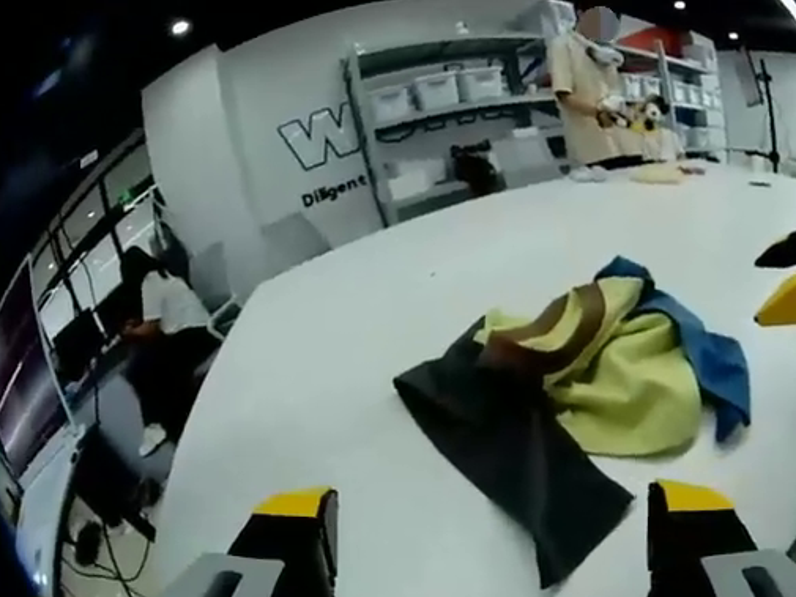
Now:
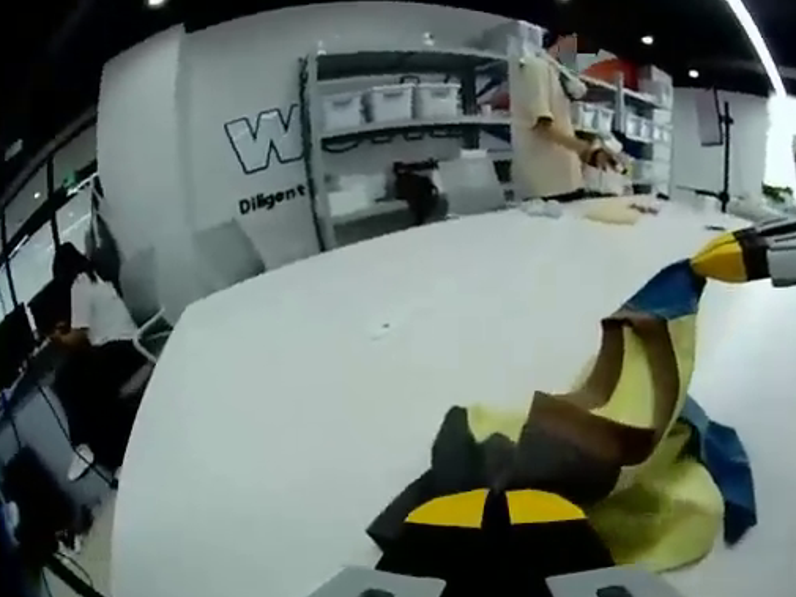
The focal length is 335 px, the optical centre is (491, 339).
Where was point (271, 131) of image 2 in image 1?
[325, 129]
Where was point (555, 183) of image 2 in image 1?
[594, 150]
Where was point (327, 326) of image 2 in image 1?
[383, 281]
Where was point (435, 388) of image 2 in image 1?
[466, 313]
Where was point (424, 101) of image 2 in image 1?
[470, 86]
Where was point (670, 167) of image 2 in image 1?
[725, 133]
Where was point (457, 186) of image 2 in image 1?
[514, 164]
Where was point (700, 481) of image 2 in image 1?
[678, 370]
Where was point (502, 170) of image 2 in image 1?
[556, 146]
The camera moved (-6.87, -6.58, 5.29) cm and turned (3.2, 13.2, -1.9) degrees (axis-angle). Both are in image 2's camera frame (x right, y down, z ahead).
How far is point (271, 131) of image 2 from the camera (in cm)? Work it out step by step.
In image 1: (325, 129)
Lens distortion: too large to triangulate
Depth by eye ~ 165.2 cm
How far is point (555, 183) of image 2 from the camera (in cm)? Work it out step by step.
In image 1: (594, 150)
Lens distortion: too large to triangulate
Depth by eye ~ 135.0 cm
